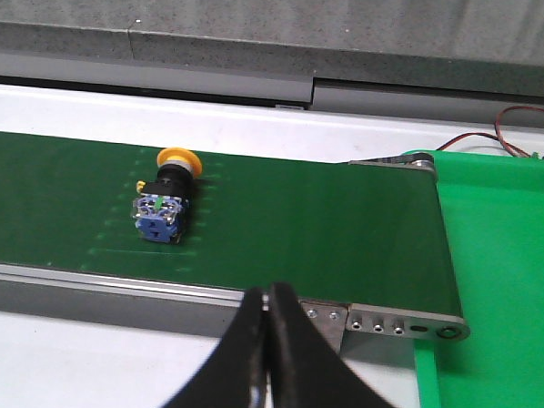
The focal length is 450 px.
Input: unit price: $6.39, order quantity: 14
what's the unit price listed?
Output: $6.39
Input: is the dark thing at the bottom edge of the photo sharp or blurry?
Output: blurry, out of focus
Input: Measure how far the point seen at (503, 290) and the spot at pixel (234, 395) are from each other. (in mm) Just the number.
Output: 396
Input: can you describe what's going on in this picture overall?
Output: a dark green belt-like surface with metal edging runs across a white table, and a small object with an orange round end, a black middle and a blue patterned end is lying on it. there's a brighter green surface on the right with some thin wires near it, and a grey speckled ledge along the back. a dark, blurry gripper tip pokes in from the bottom.
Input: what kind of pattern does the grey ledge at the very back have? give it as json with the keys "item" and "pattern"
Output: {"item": "grey ledge", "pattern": "speckled"}
